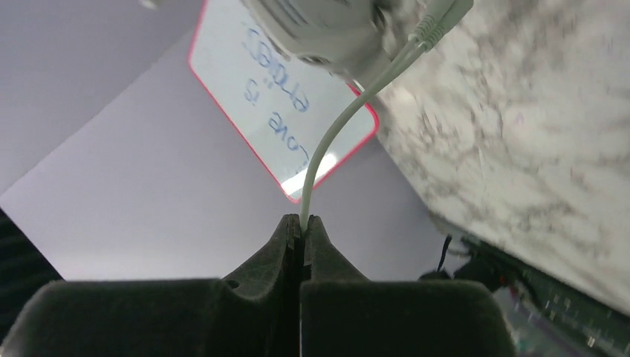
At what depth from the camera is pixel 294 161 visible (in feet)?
2.148

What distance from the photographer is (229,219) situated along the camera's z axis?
2.846 ft

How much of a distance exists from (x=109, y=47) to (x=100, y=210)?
0.431 m

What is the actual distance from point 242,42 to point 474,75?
49.6cm

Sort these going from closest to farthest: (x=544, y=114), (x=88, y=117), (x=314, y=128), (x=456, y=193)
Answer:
(x=544, y=114)
(x=456, y=193)
(x=314, y=128)
(x=88, y=117)

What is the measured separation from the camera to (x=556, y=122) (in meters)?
0.190

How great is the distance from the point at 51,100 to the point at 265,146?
0.546 metres

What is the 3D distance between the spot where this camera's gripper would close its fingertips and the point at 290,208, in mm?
712

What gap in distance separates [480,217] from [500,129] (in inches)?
9.29

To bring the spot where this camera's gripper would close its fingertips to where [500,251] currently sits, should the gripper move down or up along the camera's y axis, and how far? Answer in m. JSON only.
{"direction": "down", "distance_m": 0.086}

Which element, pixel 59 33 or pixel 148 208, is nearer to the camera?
pixel 59 33

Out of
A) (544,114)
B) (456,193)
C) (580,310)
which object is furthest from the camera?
(456,193)

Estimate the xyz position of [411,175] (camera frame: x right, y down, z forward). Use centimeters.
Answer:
(20.4, -1.0, 69.6)

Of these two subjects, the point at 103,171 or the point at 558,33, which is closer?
the point at 558,33

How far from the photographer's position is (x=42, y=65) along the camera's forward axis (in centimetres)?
69.9

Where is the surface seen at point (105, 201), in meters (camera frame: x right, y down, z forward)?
(-0.580, 0.059, 0.878)

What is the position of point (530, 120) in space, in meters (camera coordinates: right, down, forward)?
(0.141, -0.039, 0.210)

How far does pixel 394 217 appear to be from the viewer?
0.844m

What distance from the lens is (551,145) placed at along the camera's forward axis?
208 millimetres

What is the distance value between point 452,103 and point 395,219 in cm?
58.3

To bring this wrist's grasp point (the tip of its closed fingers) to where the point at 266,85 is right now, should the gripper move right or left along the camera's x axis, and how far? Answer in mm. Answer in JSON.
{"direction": "left", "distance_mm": 92}

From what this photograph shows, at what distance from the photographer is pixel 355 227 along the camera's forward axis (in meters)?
0.852

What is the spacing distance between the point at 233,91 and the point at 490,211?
536mm

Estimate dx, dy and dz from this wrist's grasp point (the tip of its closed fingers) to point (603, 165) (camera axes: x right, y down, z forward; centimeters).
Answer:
(16.7, -2.7, 3.0)

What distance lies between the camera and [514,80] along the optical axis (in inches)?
7.81

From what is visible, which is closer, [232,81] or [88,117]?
[232,81]

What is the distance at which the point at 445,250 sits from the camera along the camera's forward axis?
2.054ft
